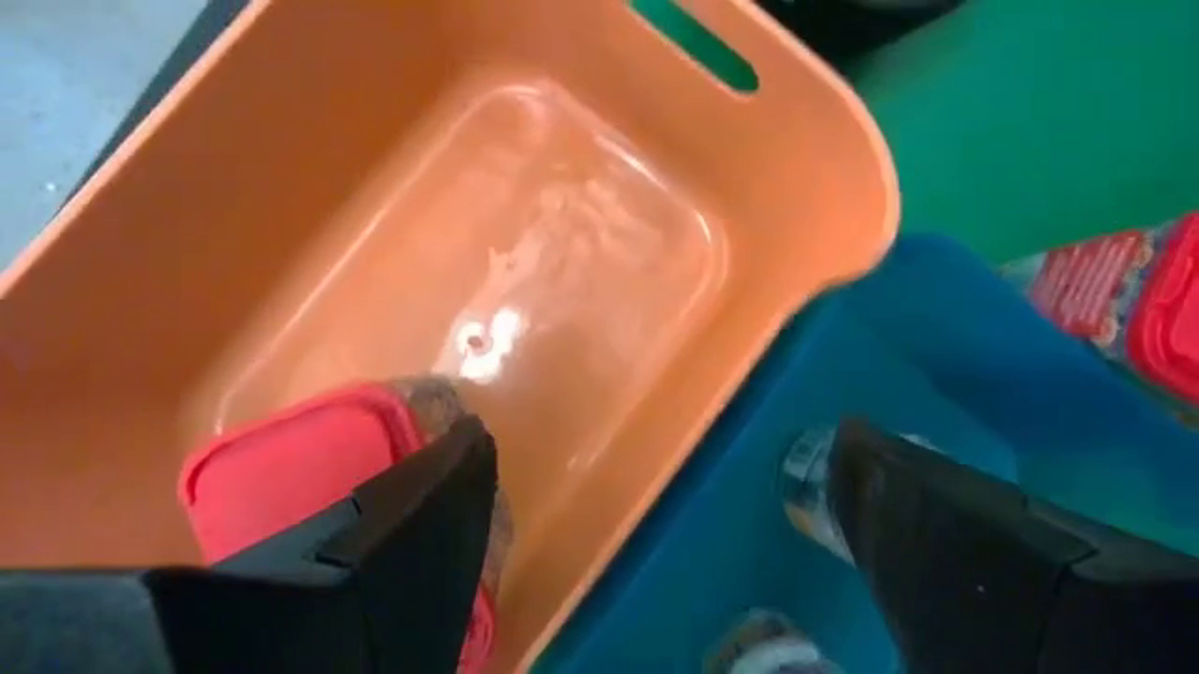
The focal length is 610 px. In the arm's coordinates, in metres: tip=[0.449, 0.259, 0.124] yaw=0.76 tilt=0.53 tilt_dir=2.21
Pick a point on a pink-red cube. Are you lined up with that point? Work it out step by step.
Pink-red cube: at (300, 468)
Where the gripper would land: (618, 450)
Offset right in the image ≈ -0.066 m
Offset up in the image ≈ -0.004 m
Image right, in the arm's axes = (cos(yaw), sin(yaw)) = (cos(0.76), sin(0.76)) = (0.725, 0.689)
Image up, in the arm's axes = (-sin(yaw), cos(yaw)) = (-0.689, 0.725)
Move = offset right * image right + offset up * image up = -0.066 * (0.725, 0.689) + (-0.004) * (-0.689, 0.725) = (-0.045, -0.048) m
Target = tip + move = (0.449, 0.259) + (-0.045, -0.048) = (0.404, 0.211) m
Distance to move = sqrt((-0.045)^2 + (-0.048)^2) = 0.066 m
Lined up (within 0.02 m)? 0.066 >= 0.02, so no
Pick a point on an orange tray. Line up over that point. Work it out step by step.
Orange tray: at (787, 169)
Where the gripper would land: (618, 450)
Offset right in the image ≈ 0.046 m
Offset up in the image ≈ 0.079 m
Image right, in the arm's axes = (cos(yaw), sin(yaw)) = (cos(0.76), sin(0.76)) = (0.725, 0.689)
Image up, in the arm's axes = (-sin(yaw), cos(yaw)) = (-0.689, 0.725)
Move = offset right * image right + offset up * image up = 0.046 * (0.725, 0.689) + 0.079 * (-0.689, 0.725) = (-0.021, 0.089) m
Target = tip + move = (0.449, 0.259) + (-0.021, 0.089) = (0.428, 0.348) m
Distance to move = sqrt((-0.021)^2 + 0.089^2) = 0.091 m
Already lined up (within 0.02 m)? 0.091 >= 0.02, so no
